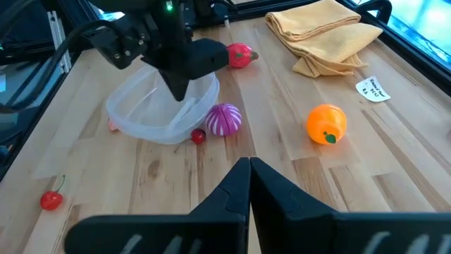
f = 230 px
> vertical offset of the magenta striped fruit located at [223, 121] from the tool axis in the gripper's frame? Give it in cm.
5.7 cm down.
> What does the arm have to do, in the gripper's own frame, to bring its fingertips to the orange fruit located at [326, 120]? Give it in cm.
11.9 cm to the right / 4.3 cm down / 19.6 cm forward.
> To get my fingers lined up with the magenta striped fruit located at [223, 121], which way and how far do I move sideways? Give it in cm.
2.1 cm to the left.
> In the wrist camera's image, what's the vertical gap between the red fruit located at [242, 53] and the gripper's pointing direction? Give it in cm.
3.2 cm up.
